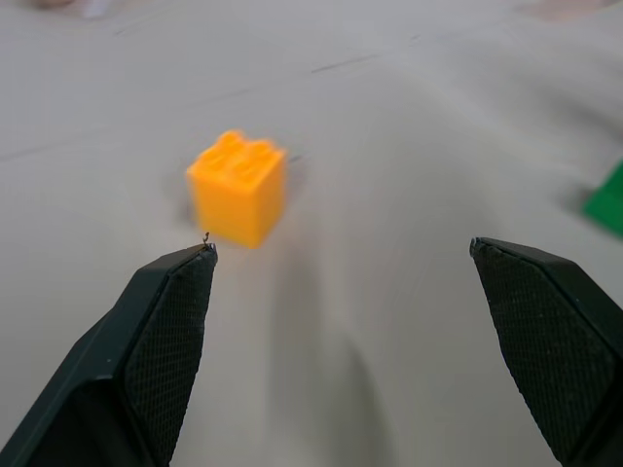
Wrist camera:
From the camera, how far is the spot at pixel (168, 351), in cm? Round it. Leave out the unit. 7
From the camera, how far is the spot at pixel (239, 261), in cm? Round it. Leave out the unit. 19
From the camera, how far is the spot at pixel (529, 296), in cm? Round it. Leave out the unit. 8
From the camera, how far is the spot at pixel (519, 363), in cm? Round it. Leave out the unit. 8
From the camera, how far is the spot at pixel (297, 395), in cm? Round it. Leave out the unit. 14
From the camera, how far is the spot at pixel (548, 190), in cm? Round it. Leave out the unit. 24
